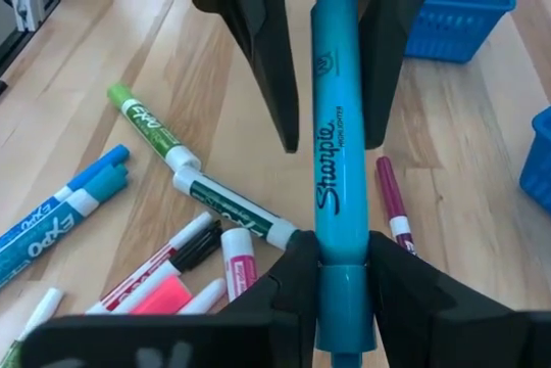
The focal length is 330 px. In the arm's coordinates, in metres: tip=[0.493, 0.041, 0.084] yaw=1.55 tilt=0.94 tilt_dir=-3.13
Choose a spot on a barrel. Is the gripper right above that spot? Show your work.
Barrel: at (339, 255)
Spot straight below the gripper: (342, 242)
Offset right in the image ~ -0.002 m
Offset up in the image ~ -0.010 m
Image right, in the arm's axes = (cos(yaw), sin(yaw)) = (cos(1.55), sin(1.55)) = (0.021, 1.000)
Image up, in the arm's axes = (-sin(yaw), cos(yaw)) = (-1.000, 0.021)
Move = offset right * image right + offset up * image up = -0.002 * (0.021, 1.000) + (-0.010) * (-1.000, 0.021) = (0.010, -0.002) m
New position = tip + move = (0.493, 0.041) + (0.010, -0.002) = (0.503, 0.039) m
Distance to move = sqrt(0.010**2 + (-0.002)**2) = 0.010 m
Lined up (within 0.02 m)? 0.010 < 0.02, so yes
